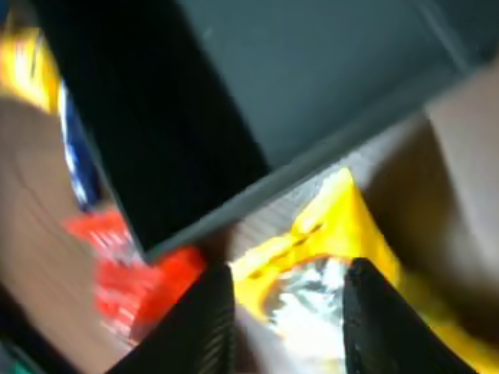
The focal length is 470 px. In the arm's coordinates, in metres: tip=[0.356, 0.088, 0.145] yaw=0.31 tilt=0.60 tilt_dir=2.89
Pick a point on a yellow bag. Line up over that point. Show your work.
Yellow bag: at (335, 233)
Going straight down, the gripper lands at: (450, 161)
Gap right in the image ≈ -0.040 m
Gap up in the image ≈ -0.031 m
Image right, in the arm's axes = (cos(yaw), sin(yaw)) = (cos(0.31), sin(0.31)) = (0.952, 0.305)
Image up, in the arm's axes = (-sin(yaw), cos(yaw)) = (-0.305, 0.952)
Move = gap right × image right + gap up × image up = -0.040 × (0.952, 0.305) + (-0.031) × (-0.305, 0.952) = (-0.029, -0.042) m
Target = tip + move = (0.356, 0.088) + (-0.029, -0.042) = (0.327, 0.046) m
Distance to move = √((-0.029)² + (-0.042)²) = 0.051 m
Lined up already (within 0.02 m)? 0.051 ≥ 0.02, so no
